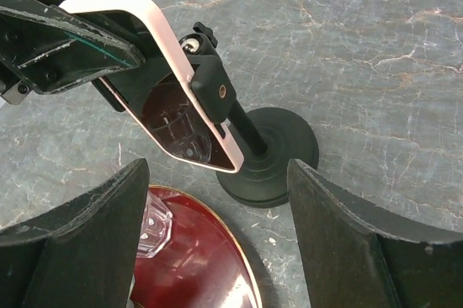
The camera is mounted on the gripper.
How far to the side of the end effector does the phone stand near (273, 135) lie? My estimate is 5.6cm to the right.
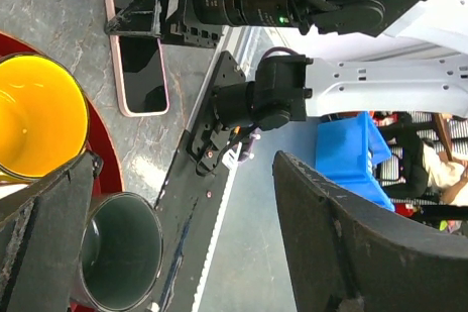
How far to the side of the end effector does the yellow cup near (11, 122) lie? My estimate is 14.7cm to the left.
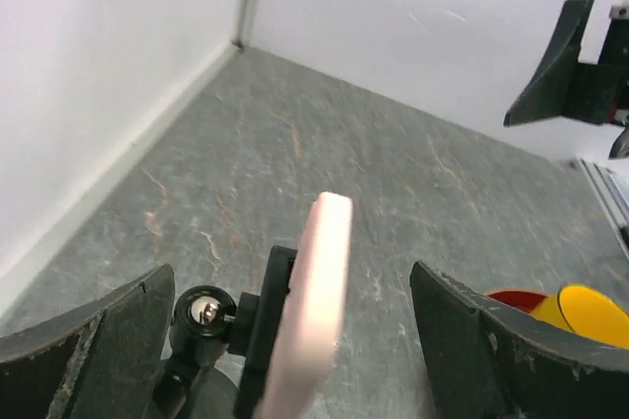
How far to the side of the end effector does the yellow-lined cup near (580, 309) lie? My estimate is 29.2cm to the right.
